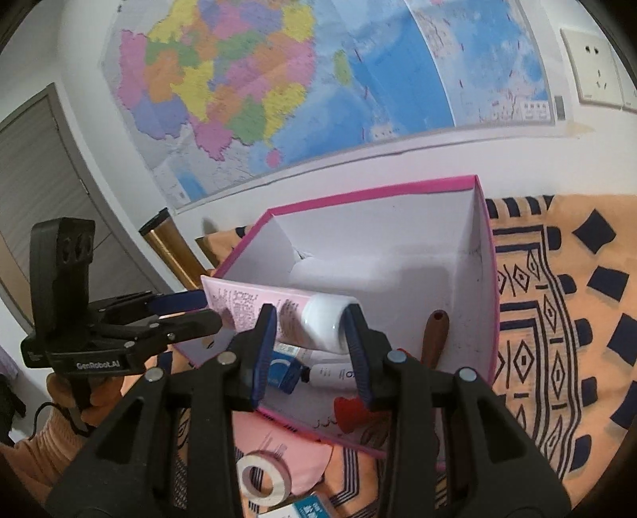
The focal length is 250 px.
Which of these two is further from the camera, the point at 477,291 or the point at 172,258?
the point at 172,258

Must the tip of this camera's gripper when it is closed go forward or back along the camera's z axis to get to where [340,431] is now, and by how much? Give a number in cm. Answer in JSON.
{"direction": "forward", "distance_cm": 4.8}

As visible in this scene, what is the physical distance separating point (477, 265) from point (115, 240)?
157.7 cm

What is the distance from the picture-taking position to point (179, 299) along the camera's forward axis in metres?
0.20

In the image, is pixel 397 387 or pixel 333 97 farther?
pixel 333 97

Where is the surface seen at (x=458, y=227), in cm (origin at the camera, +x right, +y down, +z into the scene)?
(17.1, -2.6, 24.2)

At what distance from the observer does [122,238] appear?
1.13 metres

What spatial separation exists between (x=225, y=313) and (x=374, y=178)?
255 mm

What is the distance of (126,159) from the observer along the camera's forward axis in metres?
0.69

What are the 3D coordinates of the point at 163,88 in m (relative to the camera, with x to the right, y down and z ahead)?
(-0.314, -0.350, 0.373)

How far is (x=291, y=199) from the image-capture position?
426mm

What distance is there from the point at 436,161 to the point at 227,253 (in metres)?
0.49

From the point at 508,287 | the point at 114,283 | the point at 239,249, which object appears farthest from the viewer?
the point at 114,283

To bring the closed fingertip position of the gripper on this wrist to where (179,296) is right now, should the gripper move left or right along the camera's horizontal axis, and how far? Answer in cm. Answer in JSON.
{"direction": "left", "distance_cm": 12.0}

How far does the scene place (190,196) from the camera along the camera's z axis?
1.961ft

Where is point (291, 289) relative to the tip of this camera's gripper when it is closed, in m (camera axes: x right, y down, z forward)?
(-0.011, -0.014, 0.012)

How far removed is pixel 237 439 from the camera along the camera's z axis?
0.19 m

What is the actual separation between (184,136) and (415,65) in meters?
0.47

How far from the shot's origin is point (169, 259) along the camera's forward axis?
0.48 metres

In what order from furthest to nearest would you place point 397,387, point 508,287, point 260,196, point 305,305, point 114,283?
point 114,283 → point 260,196 → point 508,287 → point 305,305 → point 397,387

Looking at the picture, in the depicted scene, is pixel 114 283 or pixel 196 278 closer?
pixel 196 278

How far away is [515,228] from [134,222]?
1514mm

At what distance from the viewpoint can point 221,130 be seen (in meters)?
0.39

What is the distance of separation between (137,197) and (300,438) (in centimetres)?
107.7

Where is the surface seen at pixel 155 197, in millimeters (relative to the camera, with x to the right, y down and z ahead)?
(-551, -188, 740)

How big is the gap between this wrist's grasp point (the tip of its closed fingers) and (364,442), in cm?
13.6

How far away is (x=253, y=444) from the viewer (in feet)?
0.58
